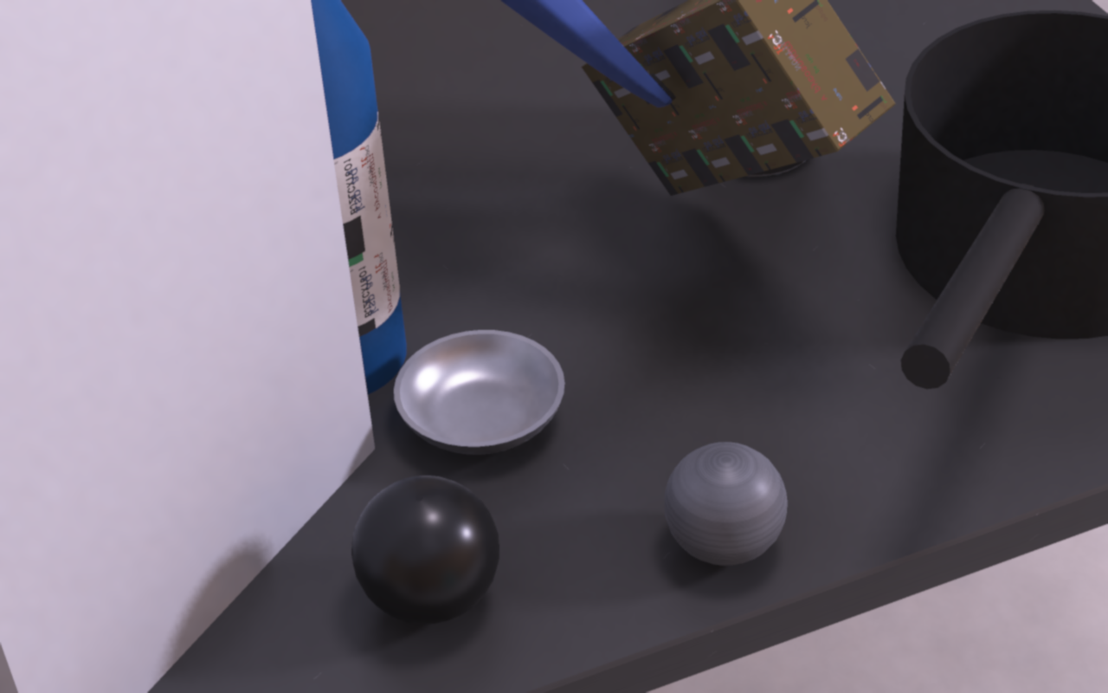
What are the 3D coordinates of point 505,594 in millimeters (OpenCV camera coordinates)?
(-22, 115, 899)

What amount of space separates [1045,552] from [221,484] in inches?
48.70

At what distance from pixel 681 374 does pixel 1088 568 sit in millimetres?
1022

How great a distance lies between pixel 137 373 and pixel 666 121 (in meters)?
0.345

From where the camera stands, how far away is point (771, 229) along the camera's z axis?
3.585 feet

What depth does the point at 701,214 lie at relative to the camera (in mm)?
1106

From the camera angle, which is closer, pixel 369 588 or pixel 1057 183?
pixel 369 588

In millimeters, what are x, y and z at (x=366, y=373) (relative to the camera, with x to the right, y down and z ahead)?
(-96, 14, 996)

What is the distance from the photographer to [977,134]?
111.9cm

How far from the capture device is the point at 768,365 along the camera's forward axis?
1.009m

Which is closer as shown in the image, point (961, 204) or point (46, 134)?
point (46, 134)

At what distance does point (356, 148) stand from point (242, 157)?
0.396 feet

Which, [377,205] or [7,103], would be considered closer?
[7,103]

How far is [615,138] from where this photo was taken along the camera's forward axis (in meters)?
1.165

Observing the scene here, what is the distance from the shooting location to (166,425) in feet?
2.662

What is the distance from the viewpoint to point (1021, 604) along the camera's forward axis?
1868 mm

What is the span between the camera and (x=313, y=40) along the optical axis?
0.813 m

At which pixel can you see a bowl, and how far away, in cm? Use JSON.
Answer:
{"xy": [479, 391], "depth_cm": 99.7}
